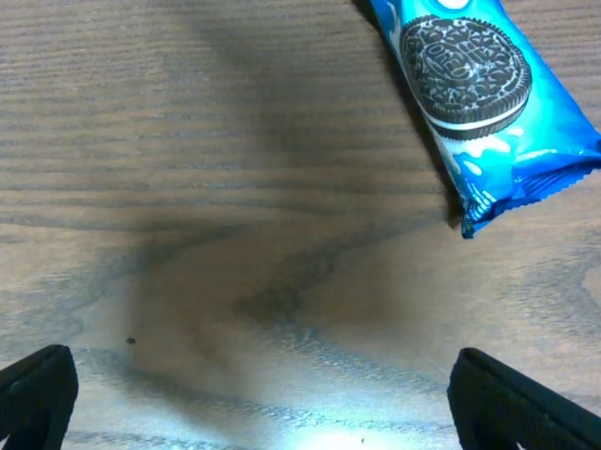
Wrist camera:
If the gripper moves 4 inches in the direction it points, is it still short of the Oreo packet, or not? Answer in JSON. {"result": false}
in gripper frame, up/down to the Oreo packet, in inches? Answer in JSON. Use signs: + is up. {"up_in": 1.5}
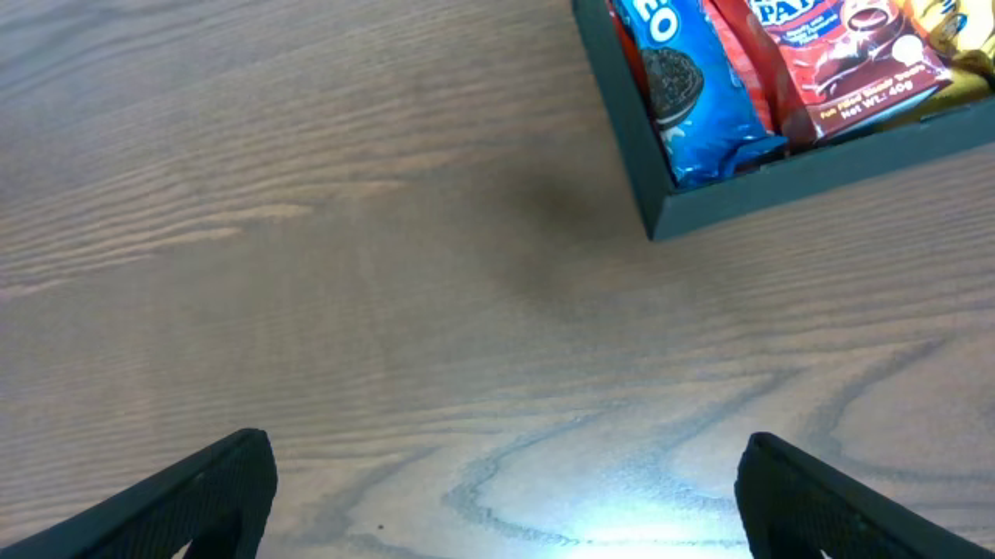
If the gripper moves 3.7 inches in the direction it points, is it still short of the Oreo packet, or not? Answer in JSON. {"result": true}
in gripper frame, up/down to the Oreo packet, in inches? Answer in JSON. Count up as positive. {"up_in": 1.1}
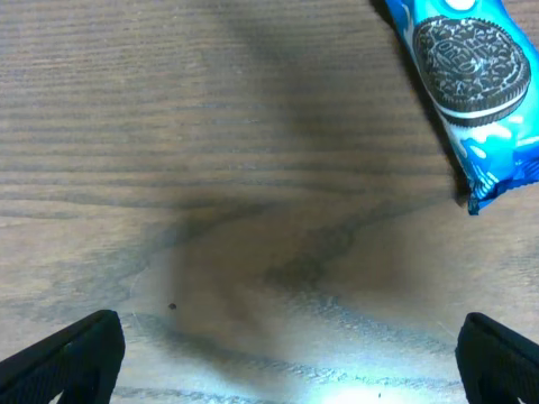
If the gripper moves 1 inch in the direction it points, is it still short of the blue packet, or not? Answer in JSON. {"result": true}
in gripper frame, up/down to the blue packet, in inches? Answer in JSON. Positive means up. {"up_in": 1.5}
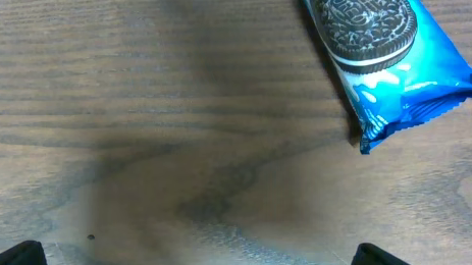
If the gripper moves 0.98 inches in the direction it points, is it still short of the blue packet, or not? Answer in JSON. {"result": true}
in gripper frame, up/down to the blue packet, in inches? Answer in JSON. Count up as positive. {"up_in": 1.5}
